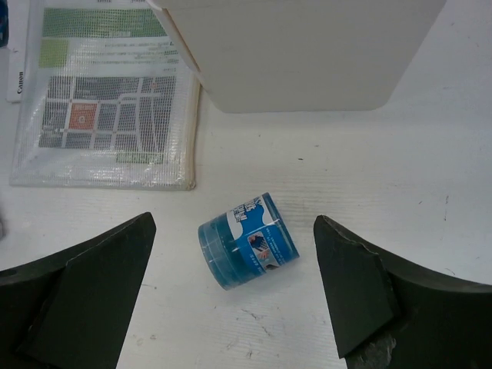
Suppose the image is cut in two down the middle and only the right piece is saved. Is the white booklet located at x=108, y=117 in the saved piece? no
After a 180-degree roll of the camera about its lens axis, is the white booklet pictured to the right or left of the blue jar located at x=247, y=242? right
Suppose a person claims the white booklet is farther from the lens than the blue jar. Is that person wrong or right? right
